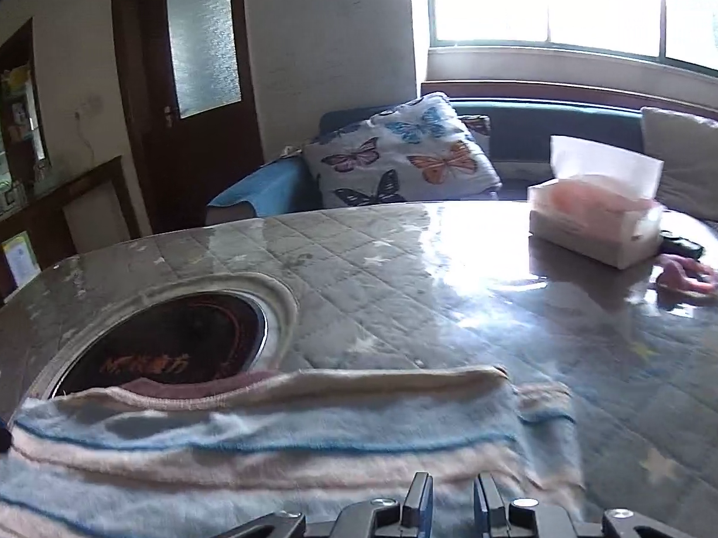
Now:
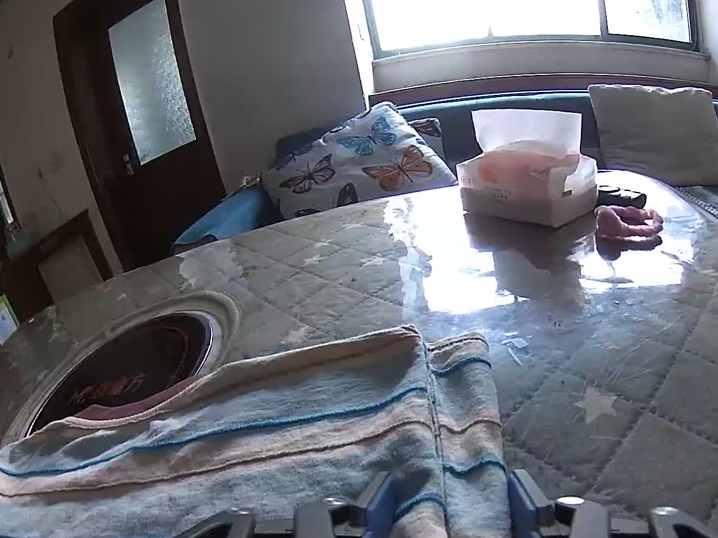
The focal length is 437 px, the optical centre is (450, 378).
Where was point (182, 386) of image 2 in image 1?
[245, 380]
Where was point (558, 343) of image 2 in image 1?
[625, 399]
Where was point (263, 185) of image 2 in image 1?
[304, 157]
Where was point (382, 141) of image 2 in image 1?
[430, 131]
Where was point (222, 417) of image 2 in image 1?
[297, 429]
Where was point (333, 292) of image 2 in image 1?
[400, 302]
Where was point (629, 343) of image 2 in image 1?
[688, 409]
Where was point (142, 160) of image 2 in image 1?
[183, 114]
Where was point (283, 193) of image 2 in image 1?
[324, 169]
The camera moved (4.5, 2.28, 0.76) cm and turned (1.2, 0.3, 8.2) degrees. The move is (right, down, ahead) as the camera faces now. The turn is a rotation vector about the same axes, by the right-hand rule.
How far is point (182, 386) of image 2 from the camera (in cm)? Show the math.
Same point in image 1: (245, 380)
Lens distortion: too large to triangulate
Depth ≈ 26.6 cm
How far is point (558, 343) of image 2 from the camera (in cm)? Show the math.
Same point in image 1: (625, 399)
Lens distortion: too large to triangulate
Depth ≈ 24.7 cm
